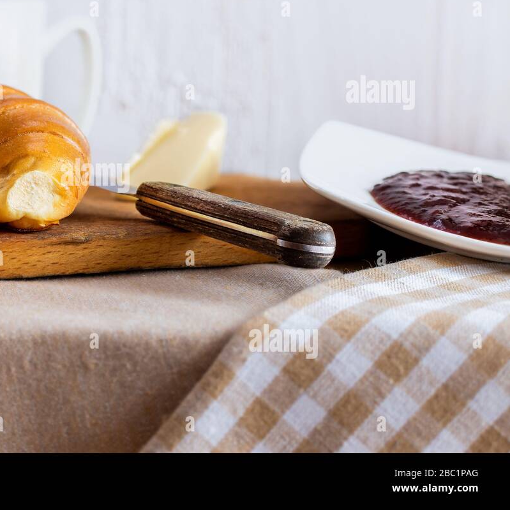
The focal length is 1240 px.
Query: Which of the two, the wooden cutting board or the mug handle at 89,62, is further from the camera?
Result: The mug handle
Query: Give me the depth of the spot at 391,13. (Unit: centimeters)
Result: 70.6 cm
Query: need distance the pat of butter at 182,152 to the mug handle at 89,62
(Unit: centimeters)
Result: 9.7 cm
